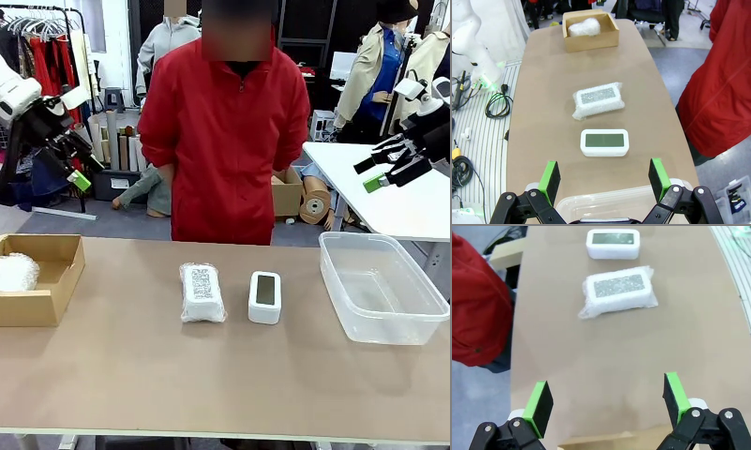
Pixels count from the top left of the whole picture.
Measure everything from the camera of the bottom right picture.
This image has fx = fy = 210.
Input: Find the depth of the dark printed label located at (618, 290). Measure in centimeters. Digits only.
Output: 44.4
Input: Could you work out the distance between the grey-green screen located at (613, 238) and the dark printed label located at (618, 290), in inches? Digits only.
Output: 6.4
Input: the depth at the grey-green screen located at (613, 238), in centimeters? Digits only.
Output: 50.9
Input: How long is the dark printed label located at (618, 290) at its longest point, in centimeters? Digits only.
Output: 10.8
